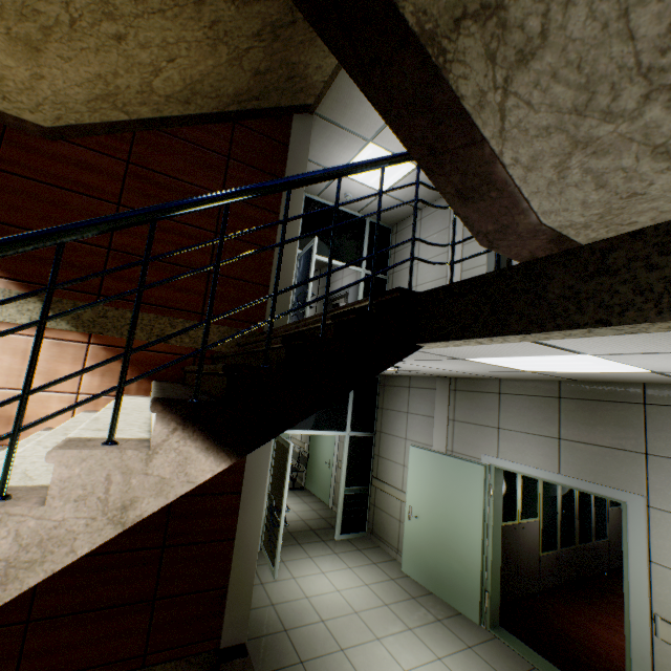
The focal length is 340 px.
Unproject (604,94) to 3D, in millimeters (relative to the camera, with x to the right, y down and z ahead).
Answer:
(607, -543, 757)

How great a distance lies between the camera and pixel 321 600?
4660 mm

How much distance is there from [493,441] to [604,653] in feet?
9.07

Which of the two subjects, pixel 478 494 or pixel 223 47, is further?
pixel 478 494

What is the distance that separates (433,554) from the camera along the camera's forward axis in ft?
16.9

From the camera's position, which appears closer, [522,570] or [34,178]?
[34,178]

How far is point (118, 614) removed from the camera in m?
3.29

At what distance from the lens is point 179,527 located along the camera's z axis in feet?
11.8

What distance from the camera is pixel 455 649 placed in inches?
158

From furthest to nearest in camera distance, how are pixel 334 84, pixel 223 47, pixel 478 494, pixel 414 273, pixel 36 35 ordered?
pixel 414 273, pixel 478 494, pixel 334 84, pixel 223 47, pixel 36 35

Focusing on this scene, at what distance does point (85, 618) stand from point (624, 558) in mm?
5259

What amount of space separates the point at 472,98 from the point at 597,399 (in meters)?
4.07

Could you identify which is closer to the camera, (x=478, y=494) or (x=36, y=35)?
(x=36, y=35)

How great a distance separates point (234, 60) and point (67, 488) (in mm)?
3904

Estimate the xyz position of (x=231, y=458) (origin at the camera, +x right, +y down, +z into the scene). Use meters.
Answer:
(-0.42, 0.50, 1.35)

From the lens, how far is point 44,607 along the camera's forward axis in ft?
9.97

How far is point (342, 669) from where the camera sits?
3551 mm

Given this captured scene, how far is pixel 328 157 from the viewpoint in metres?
5.77

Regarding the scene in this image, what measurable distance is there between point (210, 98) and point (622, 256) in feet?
13.8

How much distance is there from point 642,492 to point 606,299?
350 centimetres

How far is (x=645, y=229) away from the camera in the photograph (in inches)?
40.4

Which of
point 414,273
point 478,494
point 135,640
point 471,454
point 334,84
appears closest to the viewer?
point 135,640

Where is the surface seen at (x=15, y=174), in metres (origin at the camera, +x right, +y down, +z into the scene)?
(-3.06, -1.54, 3.21)
